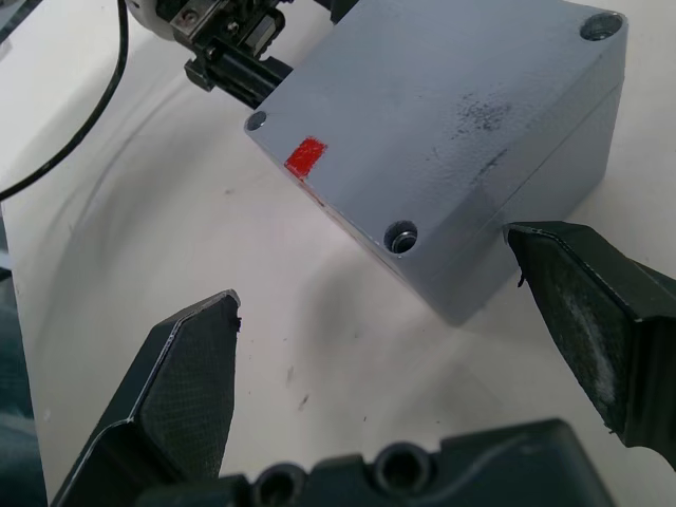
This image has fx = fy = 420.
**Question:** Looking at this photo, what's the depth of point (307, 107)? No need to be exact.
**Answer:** Point (307, 107) sits about 12 cm away.

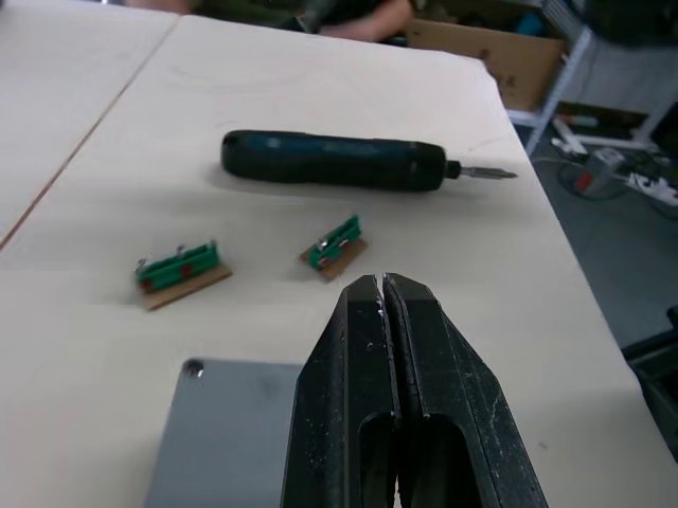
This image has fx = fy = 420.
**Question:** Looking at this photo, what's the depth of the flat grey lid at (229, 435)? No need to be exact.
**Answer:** The flat grey lid at (229, 435) sits about 14 cm away.

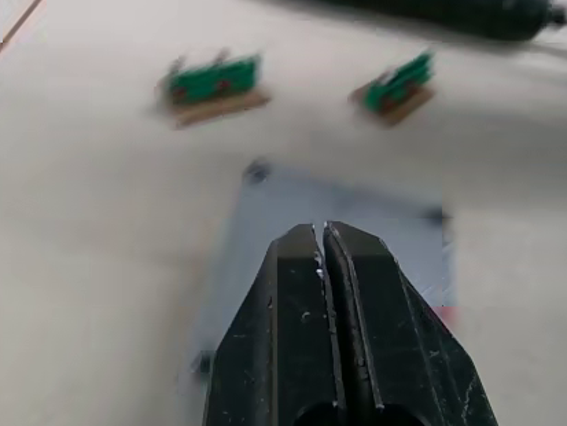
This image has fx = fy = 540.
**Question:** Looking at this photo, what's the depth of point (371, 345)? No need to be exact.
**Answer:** Point (371, 345) sits about 6 cm away.

